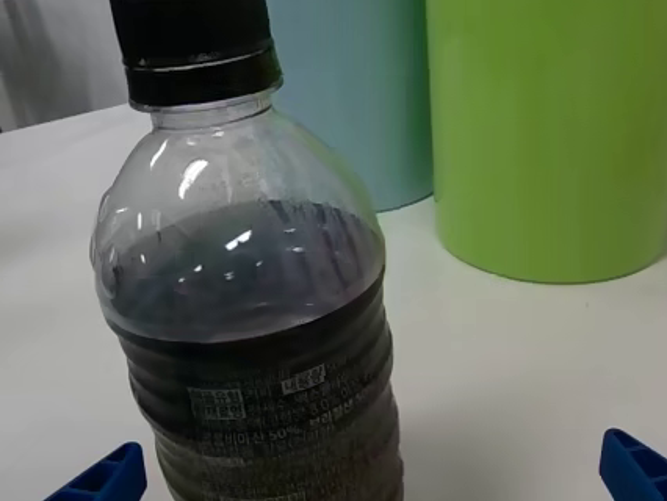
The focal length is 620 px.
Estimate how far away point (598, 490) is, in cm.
23.1
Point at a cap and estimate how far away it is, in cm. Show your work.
Position in the image: (207, 36)
Opposite edges: (123, 51), (268, 22)
Size in pixels = sqrt((268 - 123)**2 + (51 - 22)**2) = 148 px
True size ~ 2.9 cm
Distance from the camera = focal length * true size / size in pixels = 620 * 2.9 / 148 = 12.1 cm
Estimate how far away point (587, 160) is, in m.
0.32
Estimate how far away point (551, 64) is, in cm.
29.9
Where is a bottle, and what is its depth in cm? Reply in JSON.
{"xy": [243, 287], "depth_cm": 12.3}
